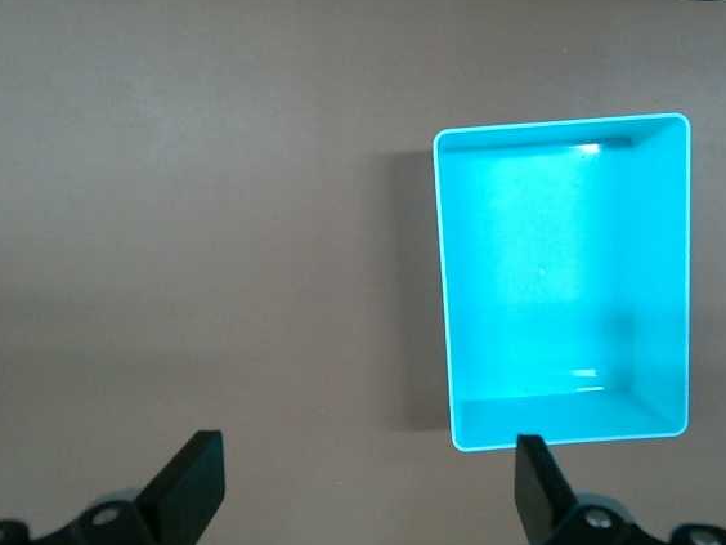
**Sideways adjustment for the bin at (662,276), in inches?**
right by 10.8

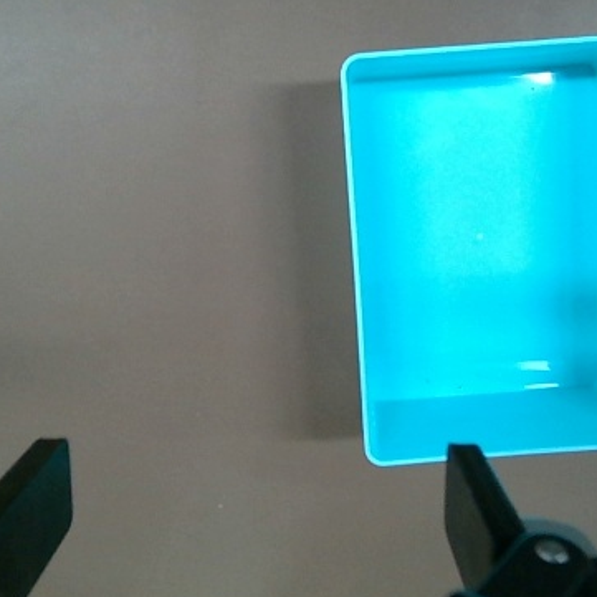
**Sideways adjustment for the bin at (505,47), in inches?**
right by 6.3

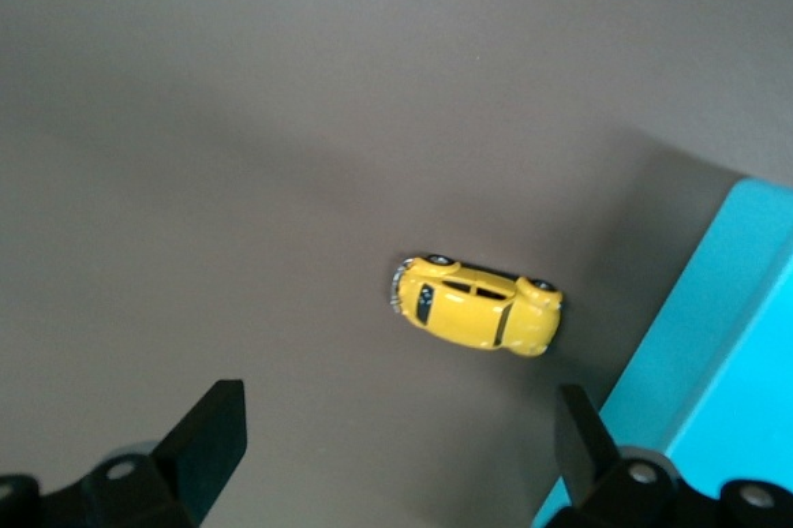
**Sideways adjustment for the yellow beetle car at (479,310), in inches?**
right by 1.4

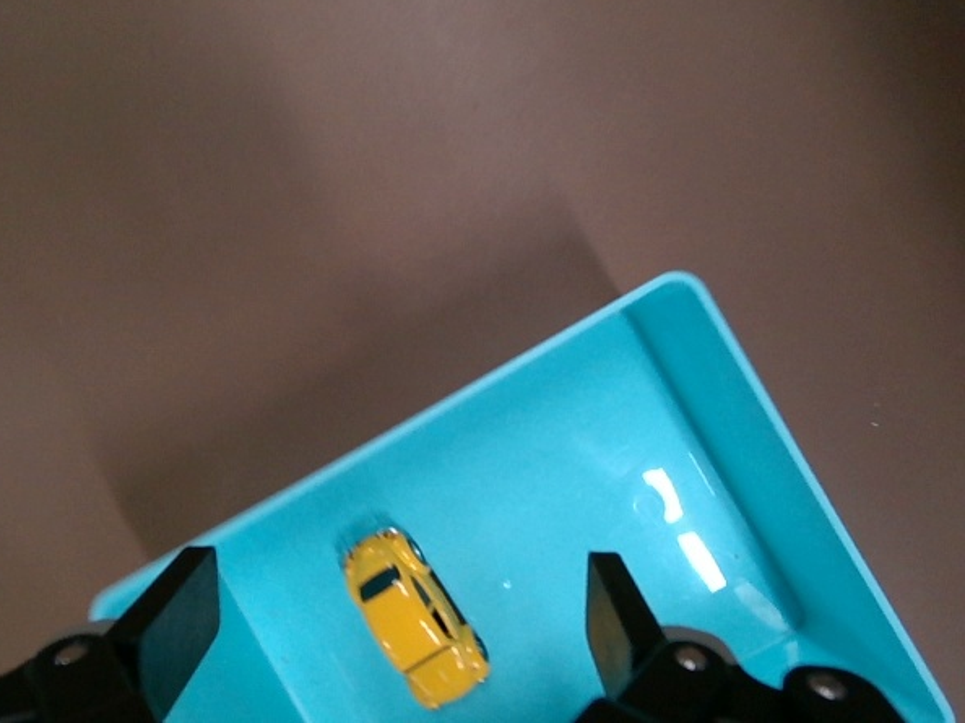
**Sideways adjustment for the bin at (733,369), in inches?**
right by 5.5

